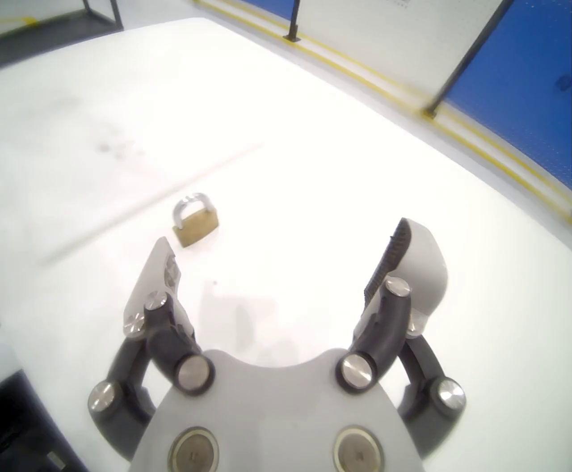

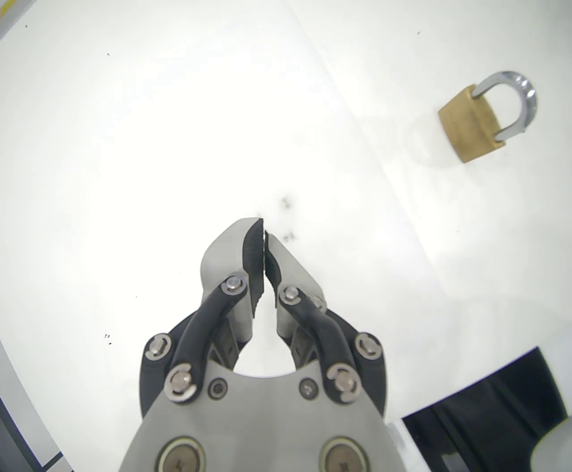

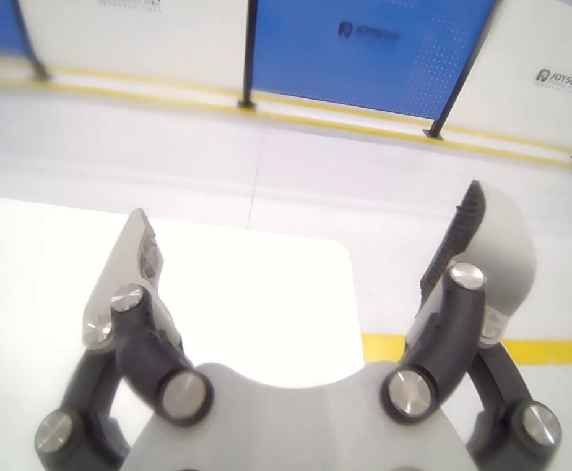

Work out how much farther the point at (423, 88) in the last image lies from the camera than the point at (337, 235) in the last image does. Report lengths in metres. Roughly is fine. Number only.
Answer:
0.51
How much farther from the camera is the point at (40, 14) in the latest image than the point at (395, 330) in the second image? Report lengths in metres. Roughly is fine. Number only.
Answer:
1.41
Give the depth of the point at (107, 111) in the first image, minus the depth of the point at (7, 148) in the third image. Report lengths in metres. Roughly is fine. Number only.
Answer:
-1.11
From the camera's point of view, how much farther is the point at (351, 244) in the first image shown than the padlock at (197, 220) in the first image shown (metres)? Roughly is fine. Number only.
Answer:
0.05
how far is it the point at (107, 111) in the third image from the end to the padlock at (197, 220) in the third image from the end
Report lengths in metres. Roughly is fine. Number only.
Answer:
0.26
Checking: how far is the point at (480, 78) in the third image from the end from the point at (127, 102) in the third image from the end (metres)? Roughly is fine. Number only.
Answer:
2.06
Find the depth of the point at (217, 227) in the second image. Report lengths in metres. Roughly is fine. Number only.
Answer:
0.18
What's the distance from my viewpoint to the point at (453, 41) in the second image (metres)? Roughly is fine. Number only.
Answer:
0.15
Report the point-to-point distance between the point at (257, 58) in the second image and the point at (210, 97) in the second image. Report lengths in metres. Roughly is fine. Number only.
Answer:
0.05
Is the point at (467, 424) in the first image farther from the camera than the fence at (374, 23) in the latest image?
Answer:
No
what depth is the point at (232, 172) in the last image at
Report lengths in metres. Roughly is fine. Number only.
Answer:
1.50
